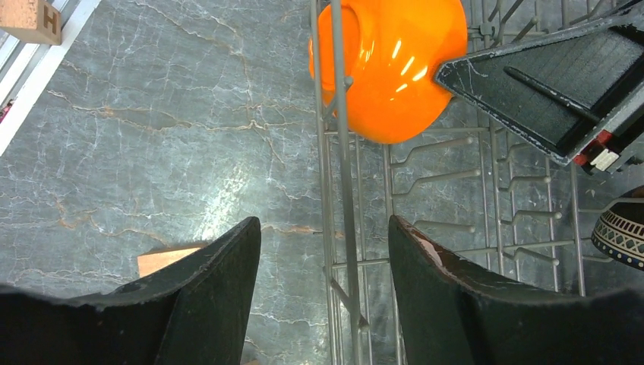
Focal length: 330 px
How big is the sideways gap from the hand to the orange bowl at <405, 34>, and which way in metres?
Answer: 0.048 m right
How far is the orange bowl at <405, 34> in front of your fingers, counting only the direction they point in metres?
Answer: 0.104 m
